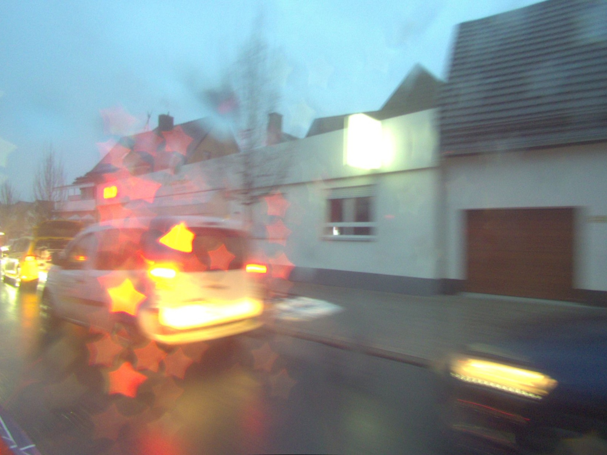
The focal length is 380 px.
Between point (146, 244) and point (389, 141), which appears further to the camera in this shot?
point (389, 141)

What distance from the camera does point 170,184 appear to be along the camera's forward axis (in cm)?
1874

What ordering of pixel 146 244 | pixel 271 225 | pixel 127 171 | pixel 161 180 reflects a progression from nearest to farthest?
pixel 146 244 → pixel 271 225 → pixel 161 180 → pixel 127 171

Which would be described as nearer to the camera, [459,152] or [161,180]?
[459,152]

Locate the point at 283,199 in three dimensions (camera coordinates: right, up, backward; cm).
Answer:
(-72, 96, -1344)

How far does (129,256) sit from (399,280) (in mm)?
7294

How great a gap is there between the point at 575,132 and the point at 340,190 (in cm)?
594

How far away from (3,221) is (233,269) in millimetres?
46707

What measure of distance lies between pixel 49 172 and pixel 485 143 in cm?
2412

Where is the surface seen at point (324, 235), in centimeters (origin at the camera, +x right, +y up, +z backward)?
(65, -25, -1212)

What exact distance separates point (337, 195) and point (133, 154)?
27058 mm

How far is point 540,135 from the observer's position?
28.0ft

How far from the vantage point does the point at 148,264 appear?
15.1 ft

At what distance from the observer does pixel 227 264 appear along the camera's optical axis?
4.82 meters

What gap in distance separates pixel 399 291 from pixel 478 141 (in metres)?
4.16

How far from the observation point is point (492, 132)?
29.7 feet

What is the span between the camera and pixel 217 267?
4.78 m

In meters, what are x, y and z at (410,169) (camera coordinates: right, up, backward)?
(2.84, 1.50, -10.11)

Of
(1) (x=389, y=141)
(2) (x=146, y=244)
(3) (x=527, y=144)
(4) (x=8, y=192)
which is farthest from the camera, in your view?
(4) (x=8, y=192)

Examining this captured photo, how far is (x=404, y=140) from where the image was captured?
10.1 metres

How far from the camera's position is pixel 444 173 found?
978 cm

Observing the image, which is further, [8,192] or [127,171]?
[8,192]

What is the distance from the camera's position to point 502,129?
916cm
